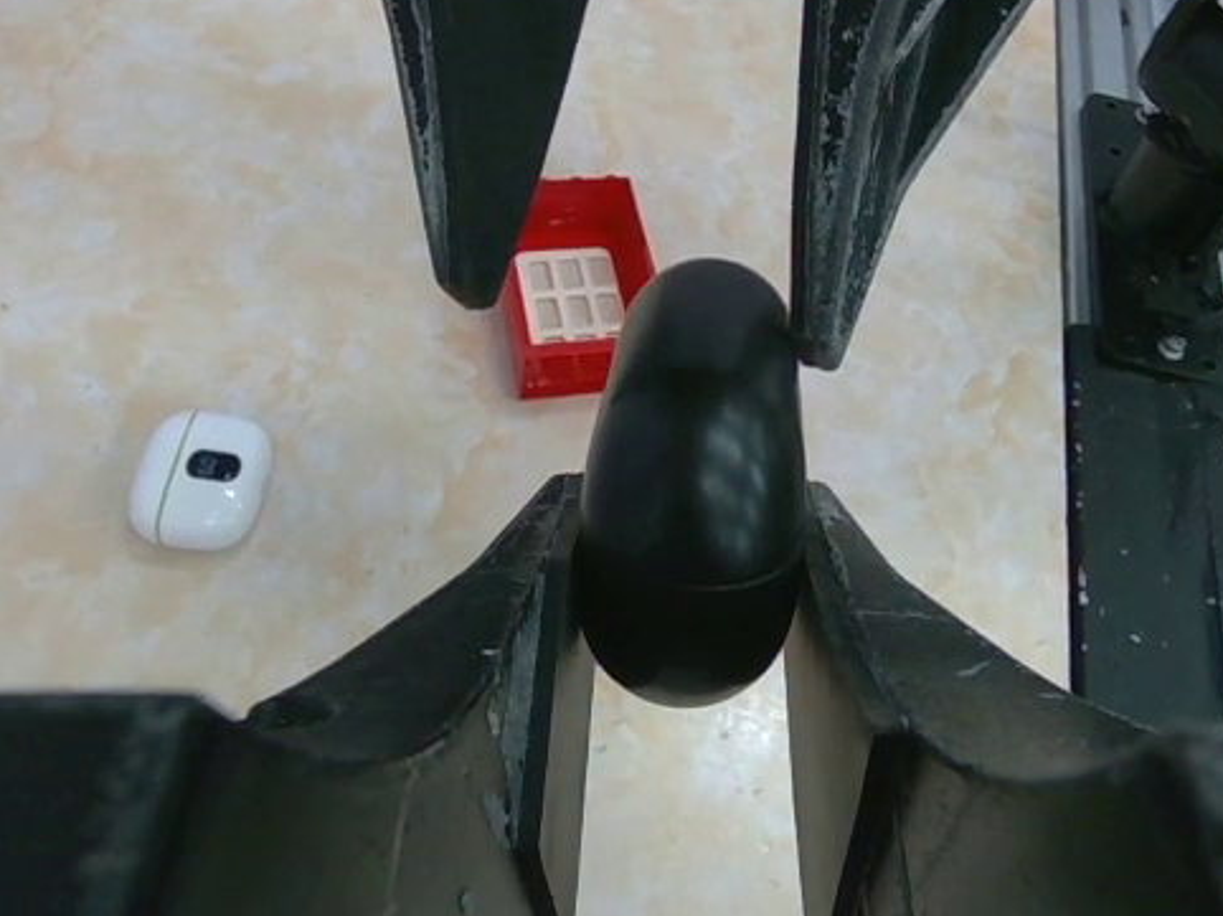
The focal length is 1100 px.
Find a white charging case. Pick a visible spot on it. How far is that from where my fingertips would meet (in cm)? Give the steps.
Where the fingertips would meet: at (685, 510), depth: about 14.9 cm
White charging case: at (206, 455), depth: about 40.2 cm
Forward = object depth - fingertip depth = 40.2 - 14.9 = 25.3 cm
Right of the fingertips: about -17.6 cm
Down from the fingertips: about 1.3 cm
Total distance = sqrt(forward^2 + right^2 + down^2) = sqrt(25.3^2 + (-17.6)^2 + 1.3^2) = 30.8 cm
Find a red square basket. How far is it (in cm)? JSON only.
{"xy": [582, 267], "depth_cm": 51.3}
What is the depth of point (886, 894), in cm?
6.5
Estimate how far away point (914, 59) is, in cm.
15.1
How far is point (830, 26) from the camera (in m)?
0.122
